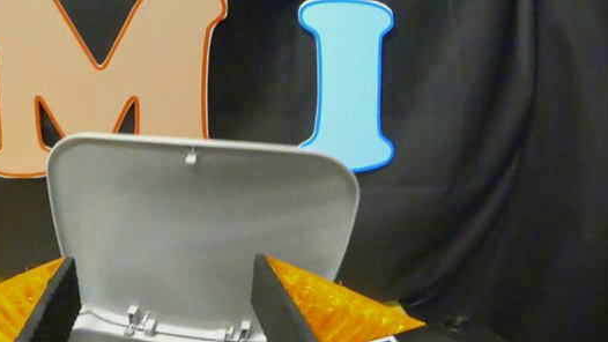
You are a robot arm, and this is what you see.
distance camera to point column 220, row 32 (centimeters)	44.8
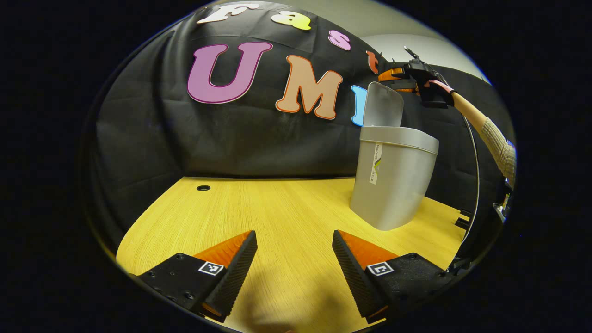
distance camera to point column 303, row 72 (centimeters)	47.4
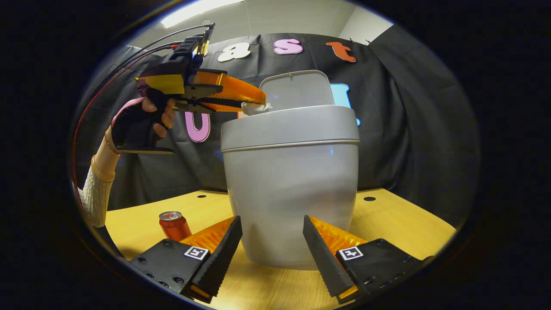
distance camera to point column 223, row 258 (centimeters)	7.1
